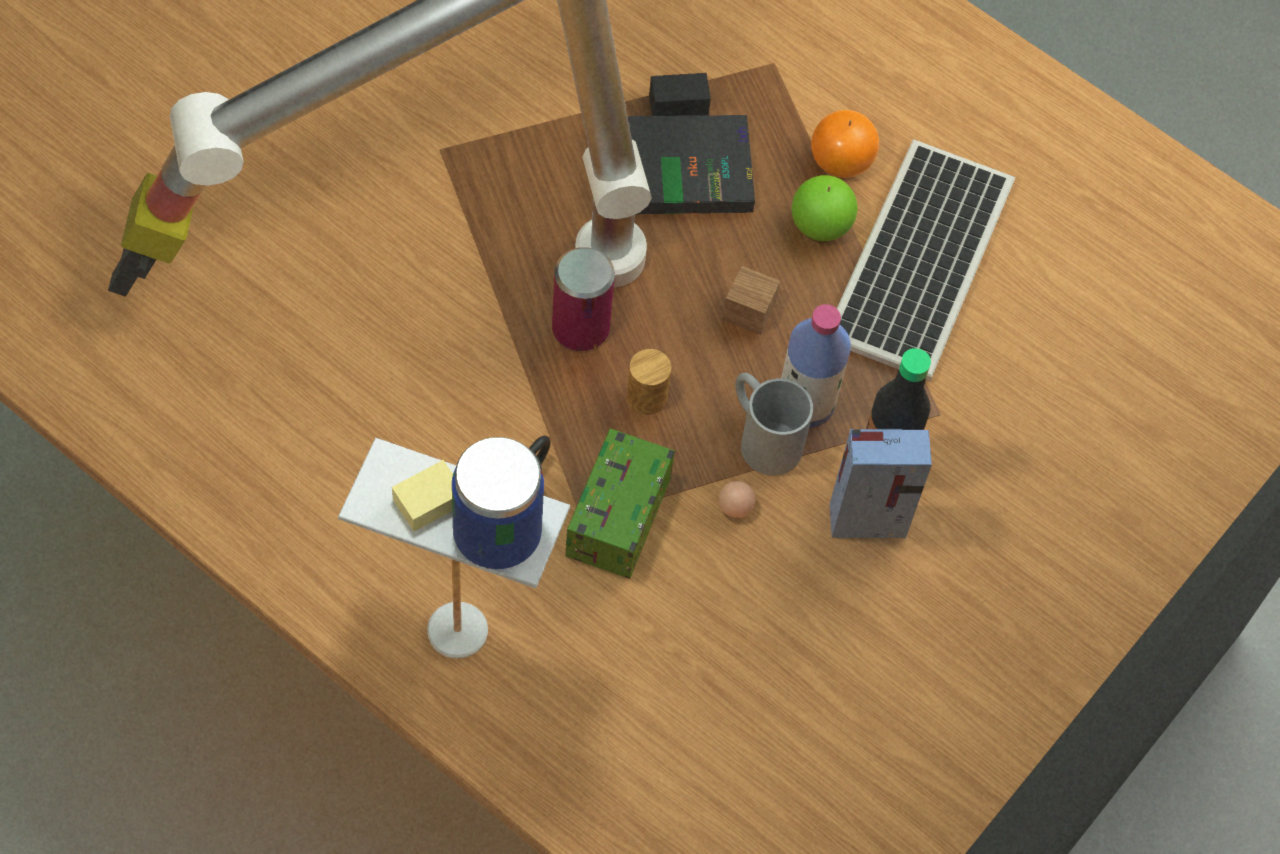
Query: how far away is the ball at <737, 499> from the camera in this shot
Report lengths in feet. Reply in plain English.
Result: From the lens, the ball at <737, 499> is about 8.5 feet away.
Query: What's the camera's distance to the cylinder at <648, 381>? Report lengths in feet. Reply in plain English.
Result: The cylinder at <648, 381> sits 8.5 feet from the camera.
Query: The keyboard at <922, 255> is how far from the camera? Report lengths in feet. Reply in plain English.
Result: From the viewpoint of this photo, the keyboard at <922, 255> is 9.1 feet away.
